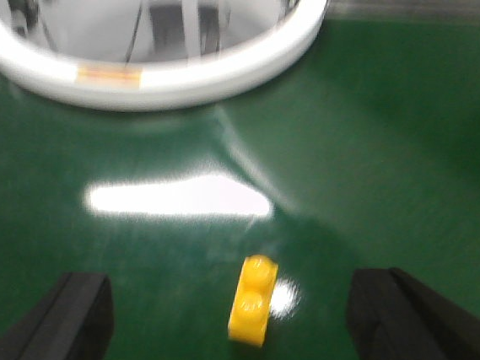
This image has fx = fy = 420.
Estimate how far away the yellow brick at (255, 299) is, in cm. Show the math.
Real size ≈ 3.2 cm
Edges: (235, 296), (269, 302)
Apparent size = √((269 - 235)² + (302 - 296)²) = 35 px
Depth = focal length · real size / apparent size = 420 · 3.2 / 35 = 38.4 cm
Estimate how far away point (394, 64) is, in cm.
64.6
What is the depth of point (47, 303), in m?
0.099
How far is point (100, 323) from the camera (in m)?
0.105
